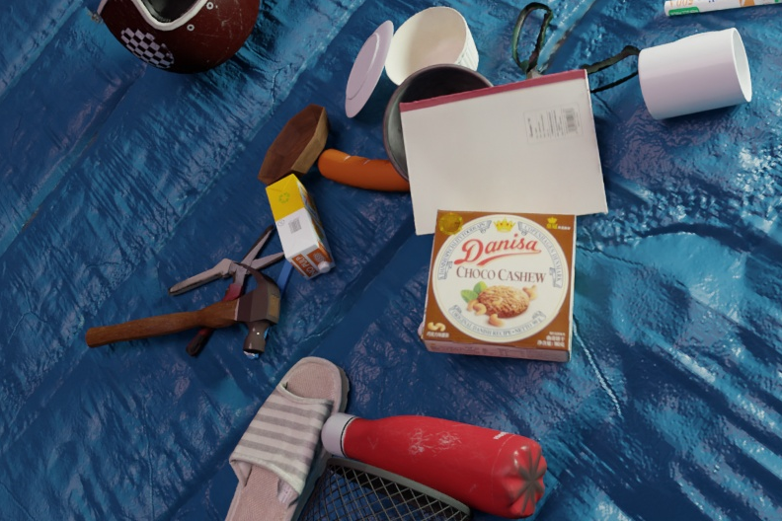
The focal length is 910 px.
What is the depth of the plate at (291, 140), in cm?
118.8
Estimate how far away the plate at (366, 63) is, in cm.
116.8
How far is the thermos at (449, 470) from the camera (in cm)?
88.5
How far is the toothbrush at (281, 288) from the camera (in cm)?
112.7
